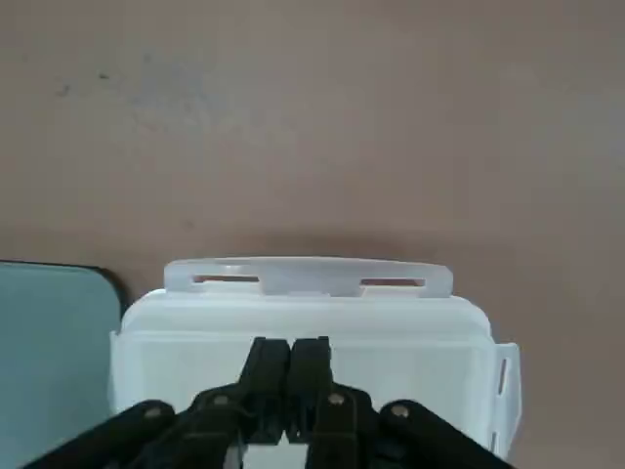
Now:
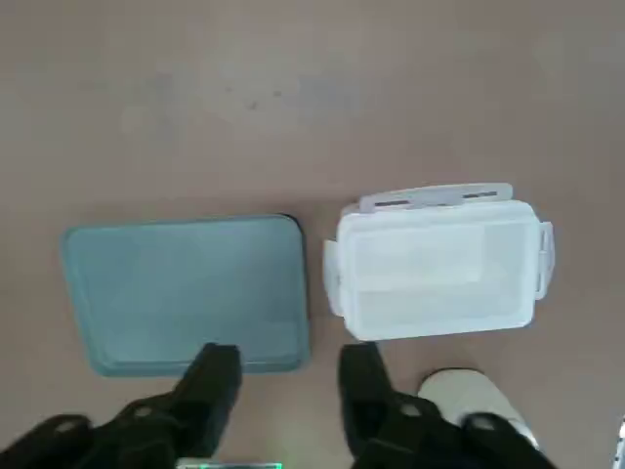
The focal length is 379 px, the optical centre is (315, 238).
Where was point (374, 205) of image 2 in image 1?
[192, 280]
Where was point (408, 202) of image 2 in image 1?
[260, 281]
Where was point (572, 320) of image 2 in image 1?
out of view
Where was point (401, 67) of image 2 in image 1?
[305, 61]
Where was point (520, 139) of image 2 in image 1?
[478, 195]
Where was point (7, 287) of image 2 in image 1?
out of view
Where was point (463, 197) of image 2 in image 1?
[363, 284]
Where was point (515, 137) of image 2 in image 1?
[471, 191]
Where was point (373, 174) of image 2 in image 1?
[249, 220]
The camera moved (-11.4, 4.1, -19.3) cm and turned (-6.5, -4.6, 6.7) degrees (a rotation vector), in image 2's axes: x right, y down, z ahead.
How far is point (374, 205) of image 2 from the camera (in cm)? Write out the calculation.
Same point in image 1: (192, 280)
Lens distortion: small
With the camera's turn undone = (192, 280) rotated by (6.5, 4.6, -6.7) degrees = (229, 248)
Disparity in x = 229 - 374 = -145 px
Pixels from centre = 229 - 315 = -86 px
Depth = (focal length × move right - pixels from centre × move ahead) / disparity = (379 × (-11.4) - (-86) × (-19.3)) / (-145) = (-4320.6 - 1659.8) / (-145) = -5980.4 / (-145) = 41.2 cm
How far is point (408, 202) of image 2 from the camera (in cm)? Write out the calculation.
Same point in image 1: (260, 281)
Lens distortion: small
With the camera's turn undone = (260, 281) rotated by (6.5, 4.6, -6.7) degrees = (294, 242)
Disparity in x = 294 - 408 = -114 px
Pixels from centre = 294 - 315 = -21 px
Depth = (focal length × move right - pixels from centre × move ahead) / disparity = (379 × (-11.4) - (-21) × (-19.3)) / (-114) = (-4320.6 - 405.3) / (-114) = -4725.9 / (-114) = 41.5 cm
